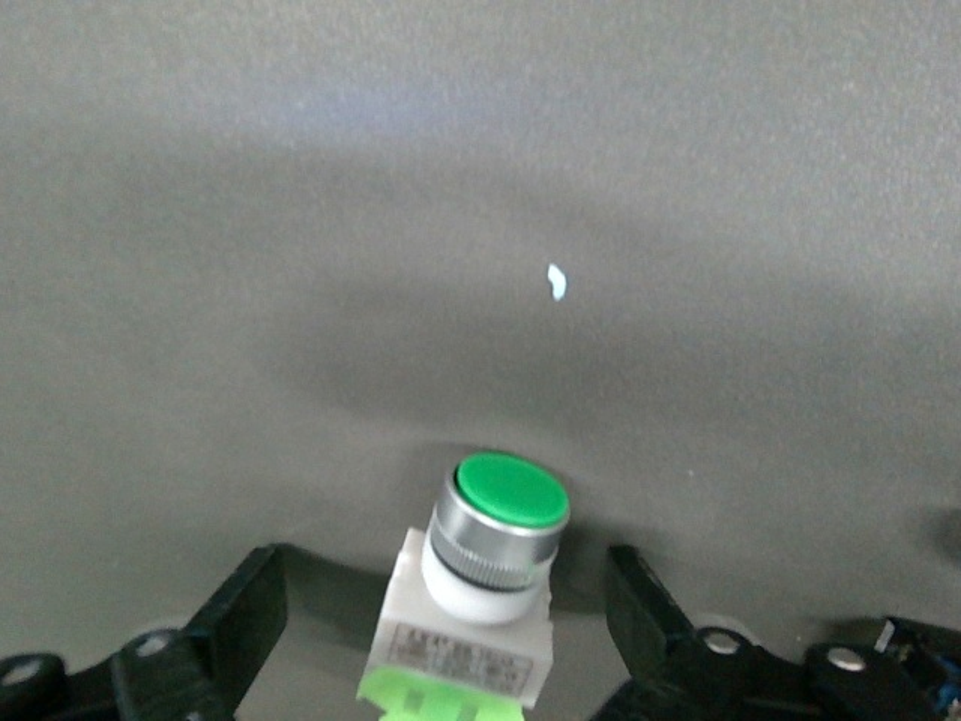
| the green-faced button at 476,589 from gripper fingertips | 51 mm |
